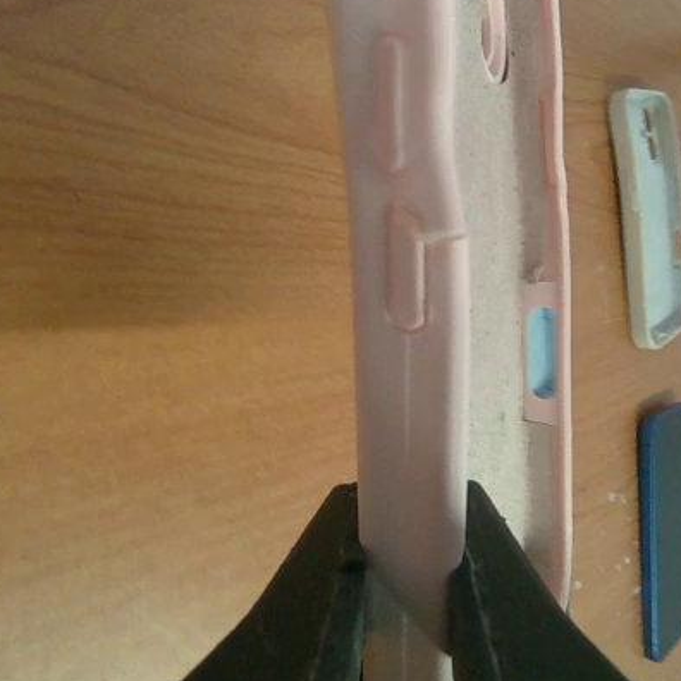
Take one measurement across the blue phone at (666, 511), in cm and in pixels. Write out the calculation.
Physical span ≈ 14.8 cm
Opposite edges: (665, 408), (668, 652)
Span in the image = √((668 − 665)² + (652 − 408)²) = 244 px
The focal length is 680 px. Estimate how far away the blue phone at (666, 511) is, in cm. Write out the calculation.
Depth = focal length × physical span ÷ span in the image = 680 × 14.8 ÷ 244 = 41.2 cm
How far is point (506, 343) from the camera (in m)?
0.125
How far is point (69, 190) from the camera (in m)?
0.147
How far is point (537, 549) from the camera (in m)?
0.132
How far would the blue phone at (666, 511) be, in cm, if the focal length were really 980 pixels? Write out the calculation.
Depth = focal length × physical span ÷ span in the image = 980 × 14.8 ÷ 244 = 59.4 cm
